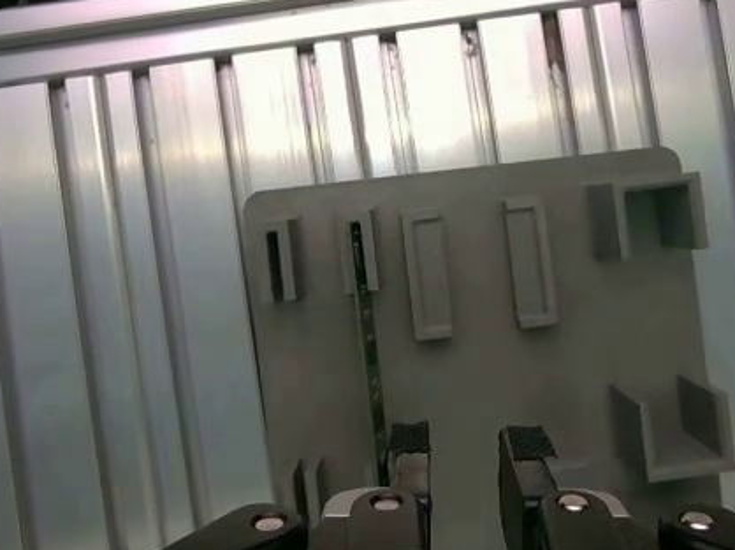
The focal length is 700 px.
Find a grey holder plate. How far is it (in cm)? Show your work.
Position in the image: (535, 292)
Endpoints: (267, 408), (701, 356)
Size in the image = √((701 - 267)² + (408 - 356)²) = 437 px
Physical size ≈ 20.4 cm
Distance from the camera = focal length · physical size / size in the image = 700 · 20.4 / 437 = 32.7 cm
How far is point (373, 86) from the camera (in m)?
0.335
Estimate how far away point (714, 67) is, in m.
0.342
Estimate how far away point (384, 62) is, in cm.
33.8
